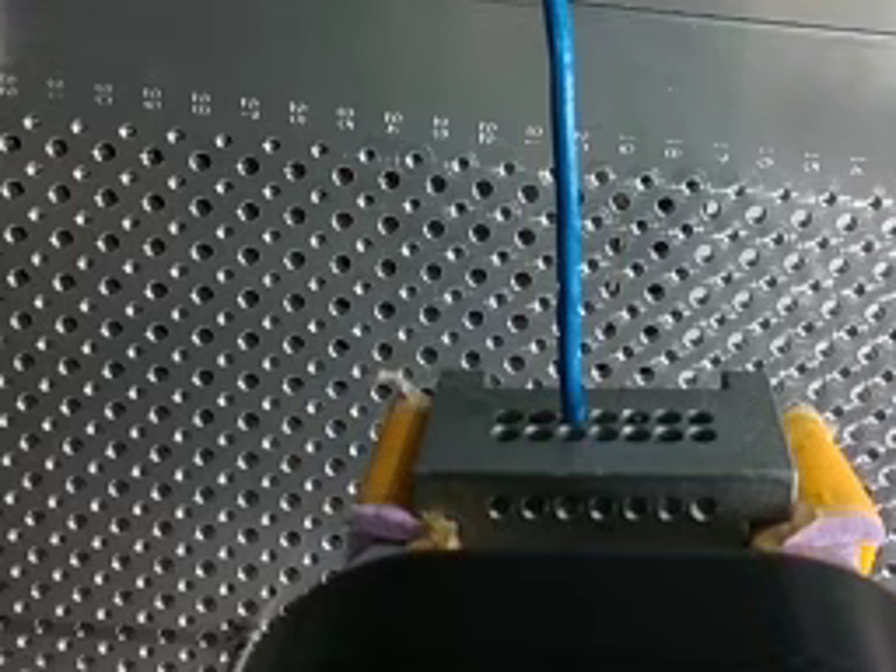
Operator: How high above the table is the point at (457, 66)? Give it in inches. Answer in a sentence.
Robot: Relative to the table, the height of the point at (457, 66) is 0.0 inches.
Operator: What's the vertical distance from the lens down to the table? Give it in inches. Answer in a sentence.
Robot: The camera is 17.5 inches above the table.
